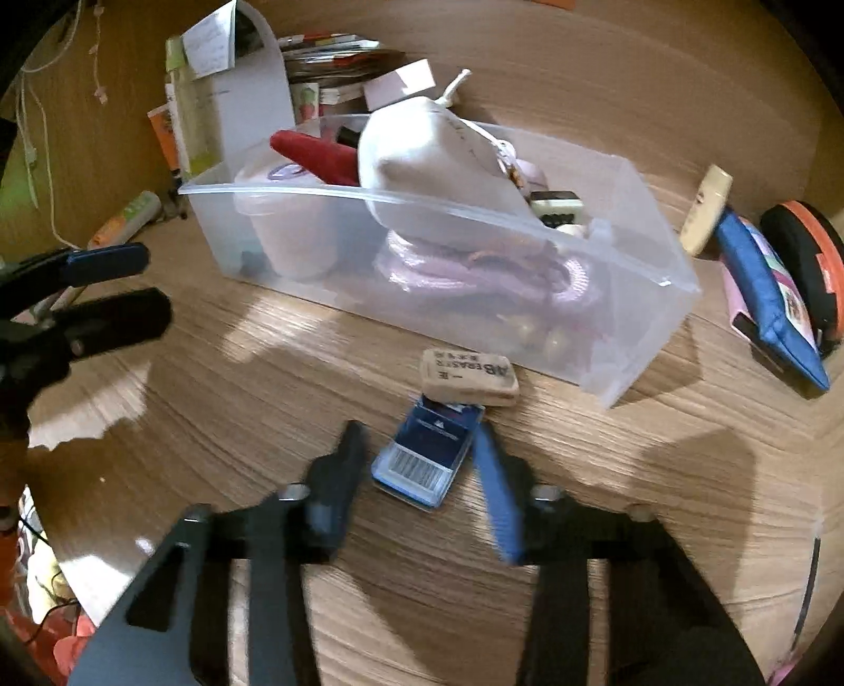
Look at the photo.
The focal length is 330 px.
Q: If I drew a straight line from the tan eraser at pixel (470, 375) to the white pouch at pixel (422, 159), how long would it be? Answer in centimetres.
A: 8.4 centimetres
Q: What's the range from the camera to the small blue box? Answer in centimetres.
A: 11.9 centimetres
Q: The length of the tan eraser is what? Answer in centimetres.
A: 4.2 centimetres
